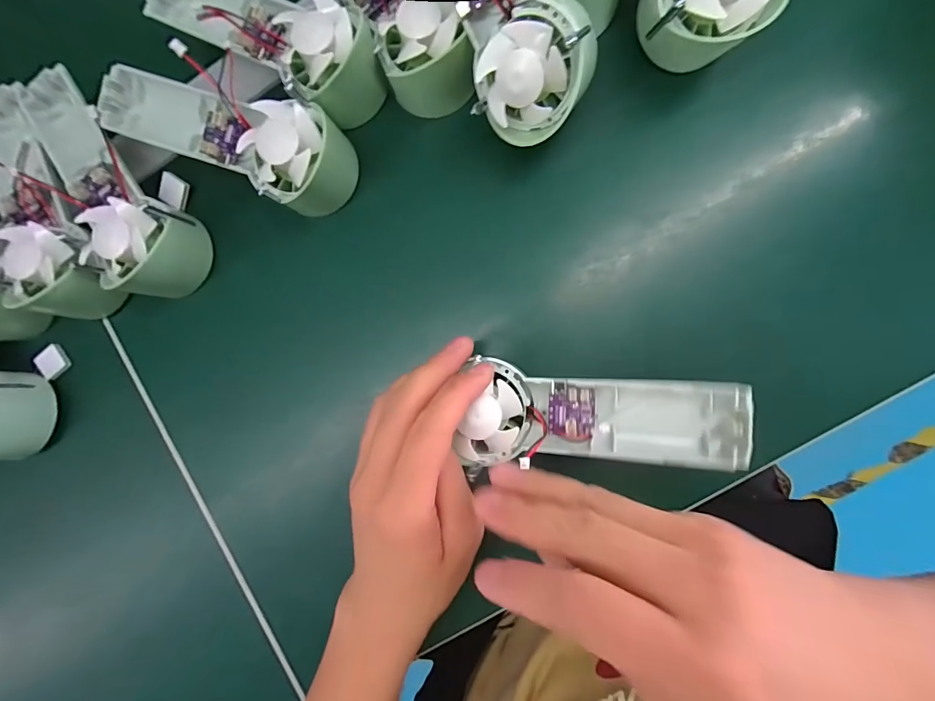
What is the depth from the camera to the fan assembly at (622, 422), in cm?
21.9
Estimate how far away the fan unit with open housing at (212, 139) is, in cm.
25.8
